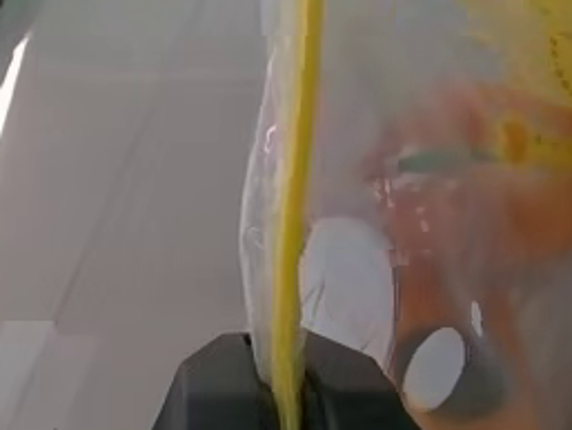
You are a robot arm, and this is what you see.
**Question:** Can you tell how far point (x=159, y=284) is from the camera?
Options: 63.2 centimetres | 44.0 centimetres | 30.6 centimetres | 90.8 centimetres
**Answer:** 30.6 centimetres

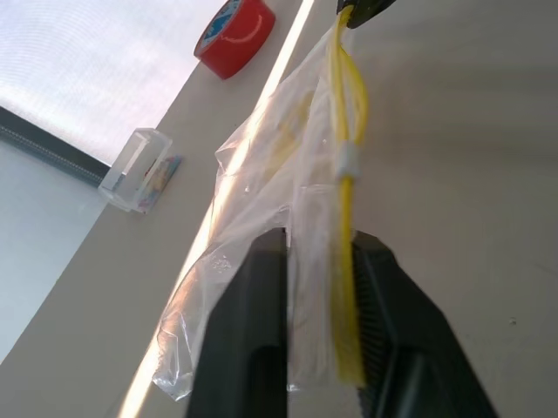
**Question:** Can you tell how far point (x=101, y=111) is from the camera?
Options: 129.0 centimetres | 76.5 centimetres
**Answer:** 76.5 centimetres

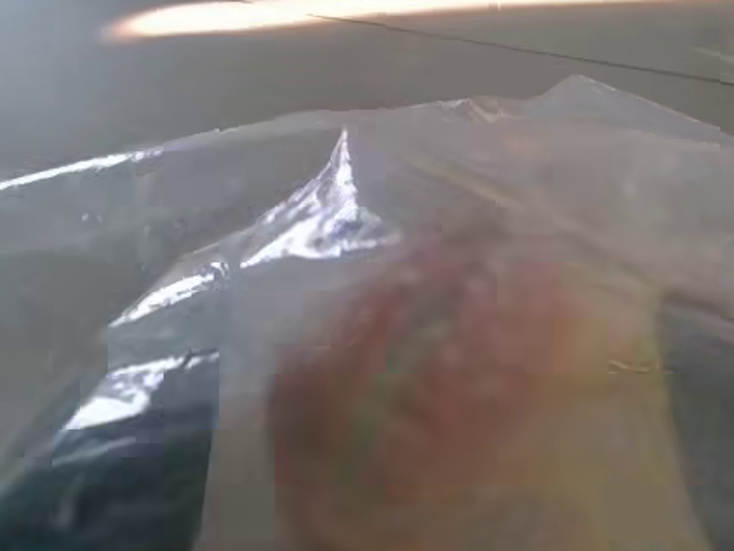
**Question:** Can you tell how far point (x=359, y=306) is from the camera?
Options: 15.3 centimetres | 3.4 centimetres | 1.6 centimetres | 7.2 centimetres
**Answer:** 15.3 centimetres

